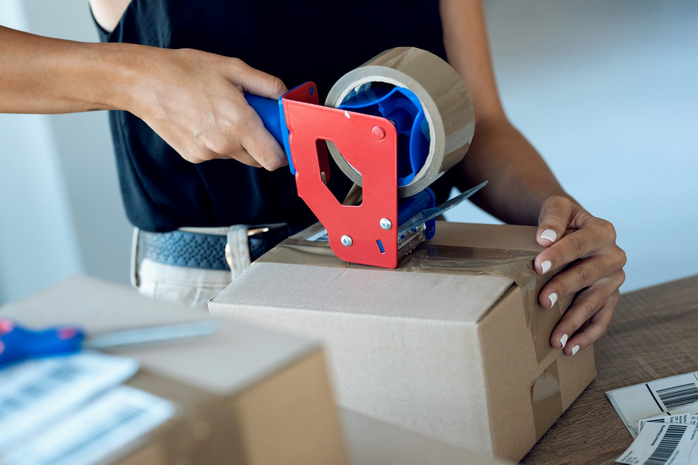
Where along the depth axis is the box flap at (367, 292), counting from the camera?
Approx. 0.659 metres.

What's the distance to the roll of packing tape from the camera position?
Approx. 0.647 metres.

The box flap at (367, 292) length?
Approx. 0.197 metres.

